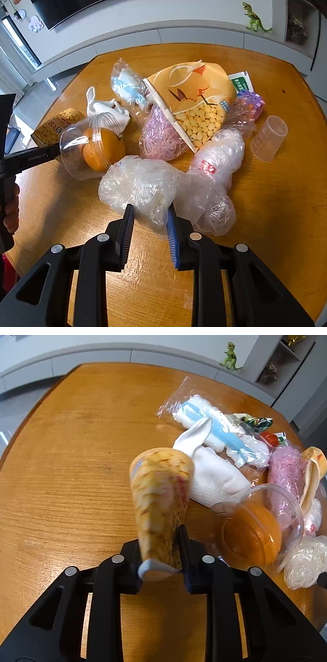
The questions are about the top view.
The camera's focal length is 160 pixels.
Input: Find the distance between the orange located at (x=92, y=149) and the camera.
(A) 23.8cm
(B) 16.9cm
Output: B
Input: need distance the orange located at (x=92, y=149) to the spot at (x=89, y=230)
(A) 1.4cm
(B) 5.5cm
(C) 10.8cm
(D) 2.7cm
Output: C
Input: Would you say the spot at (x=135, y=285) is behind the spot at (x=89, y=230), depth-wise, from the camera's view?
(A) Yes
(B) No
Output: B
Input: Which of the two, the spot at (x=73, y=139) or the spot at (x=30, y=196), is further from the camera?
(A) the spot at (x=30, y=196)
(B) the spot at (x=73, y=139)
Output: A
Input: Give me the depth of the spot at (x=51, y=139).
(A) 9.9cm
(B) 5.2cm
(C) 36.3cm
(D) 19.0cm
Output: D
Input: What is the true 3D distance from the spot at (x=127, y=190) to the spot at (x=135, y=285)?
(A) 19.5cm
(B) 29.5cm
(C) 12.9cm
Output: C
Input: What's the z-distance of the spot at (x=134, y=293) from the camera?
(A) 7.4cm
(B) 2.2cm
(C) 13.4cm
(D) 4.1cm
Output: C
Input: How far away from the viewer does the spot at (x=127, y=190) sit?
(A) 7.4cm
(B) 11.3cm
Output: B
